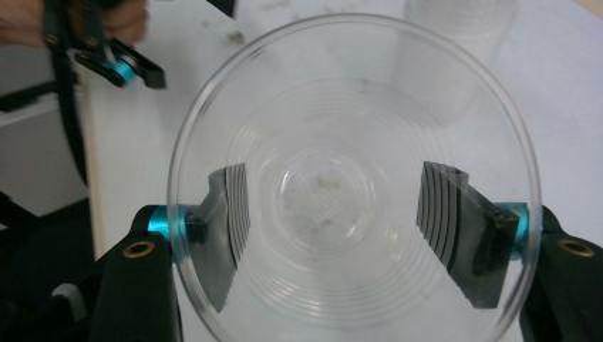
Guess how far the surface at (588, 124) is from the lens.

That's 248 mm.

I need to know: is the surface at (172, 14) over 200 mm from the camera? Yes or no?

Yes

How do the surface at (221, 59) and the surface at (566, 101) compare, which is closer to the camera?

Going with the surface at (566, 101).

Where along the depth axis is the surface at (507, 61), counting from the camera?

288 mm or so.

Find the depth of the surface at (188, 87).

310 mm or so.

Is the surface at (26, 185) nearer than 570 mm to the camera or not? Yes or no?

No

What's the 3D distance the surface at (588, 124) to the surface at (188, 87)?

Looks like 353 mm.

